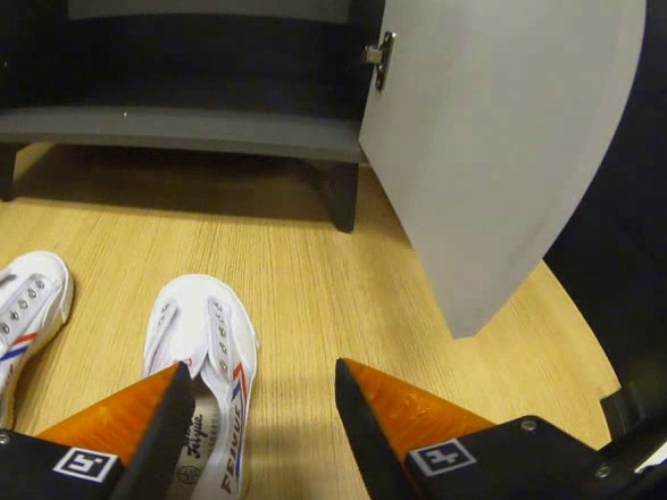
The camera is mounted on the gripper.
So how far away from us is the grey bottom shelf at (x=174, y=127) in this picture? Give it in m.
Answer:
0.346
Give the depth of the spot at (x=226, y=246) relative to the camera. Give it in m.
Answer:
0.408
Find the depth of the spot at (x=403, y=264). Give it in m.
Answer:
0.445
